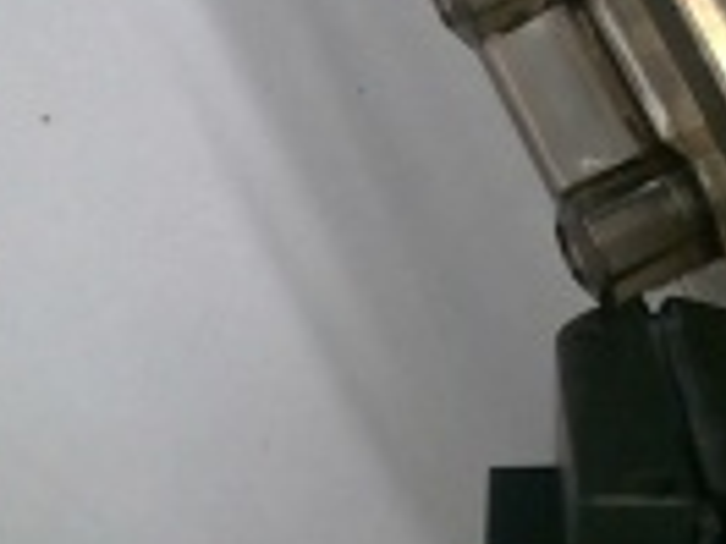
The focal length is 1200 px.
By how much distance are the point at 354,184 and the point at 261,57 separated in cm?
2.1

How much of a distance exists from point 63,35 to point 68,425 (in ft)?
0.164

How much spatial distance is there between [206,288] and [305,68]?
0.102 ft

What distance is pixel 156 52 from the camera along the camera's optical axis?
0.526ft

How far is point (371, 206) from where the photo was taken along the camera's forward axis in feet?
0.506

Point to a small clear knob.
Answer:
(640, 233)

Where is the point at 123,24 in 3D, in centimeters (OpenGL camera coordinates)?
(-3.0, 3.2, -16.1)

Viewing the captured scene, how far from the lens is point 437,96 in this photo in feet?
0.513

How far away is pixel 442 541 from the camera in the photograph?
0.144 meters

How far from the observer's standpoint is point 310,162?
156mm

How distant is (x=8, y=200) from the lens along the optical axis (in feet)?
0.516

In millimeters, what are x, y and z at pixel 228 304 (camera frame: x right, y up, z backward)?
(-16, -4, -153)

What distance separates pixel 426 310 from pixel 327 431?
0.019m

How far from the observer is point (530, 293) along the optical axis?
150 millimetres

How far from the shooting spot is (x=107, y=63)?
0.160 meters
